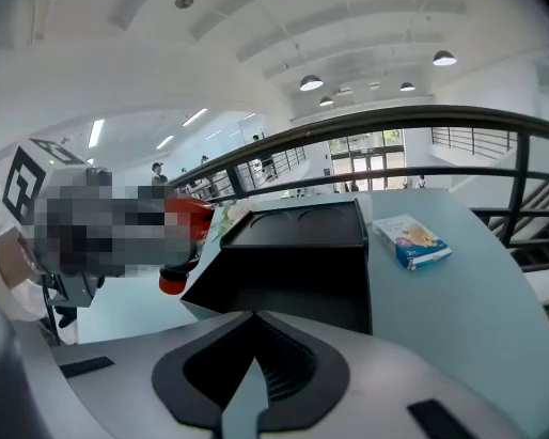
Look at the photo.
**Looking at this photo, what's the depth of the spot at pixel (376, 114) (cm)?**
47.0 cm

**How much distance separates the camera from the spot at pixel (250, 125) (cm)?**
441.6 cm

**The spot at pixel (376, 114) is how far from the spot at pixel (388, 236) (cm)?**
46.5 cm

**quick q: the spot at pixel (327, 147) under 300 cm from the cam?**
no

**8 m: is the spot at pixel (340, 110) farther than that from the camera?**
no

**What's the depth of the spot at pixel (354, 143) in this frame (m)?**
5.135 m

